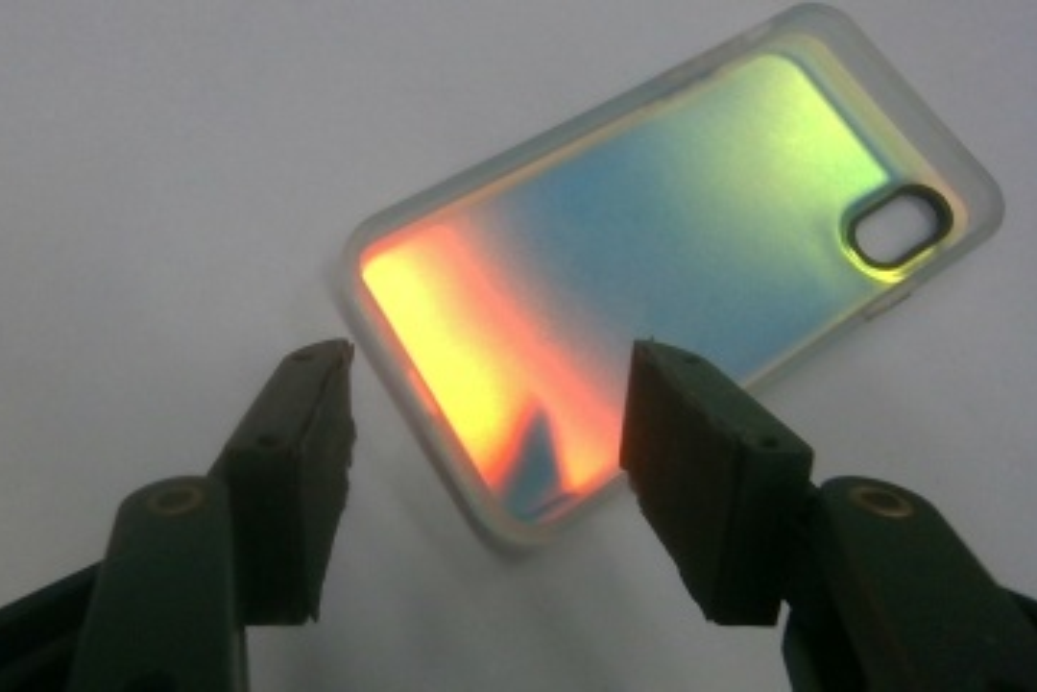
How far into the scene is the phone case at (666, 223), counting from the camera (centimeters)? 15.0 centimeters
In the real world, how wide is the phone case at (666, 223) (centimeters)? 7.5 centimeters
